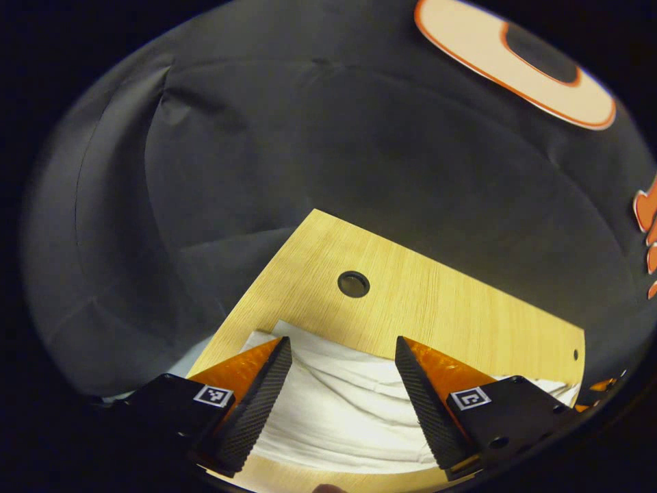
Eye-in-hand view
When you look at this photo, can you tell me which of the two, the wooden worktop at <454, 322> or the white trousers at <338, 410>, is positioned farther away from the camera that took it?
The wooden worktop is more distant.

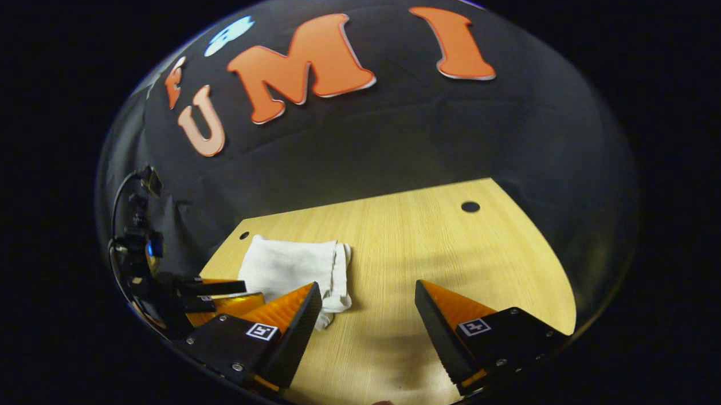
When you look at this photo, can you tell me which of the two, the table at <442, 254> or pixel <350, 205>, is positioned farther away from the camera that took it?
Pixel <350, 205> is more distant.

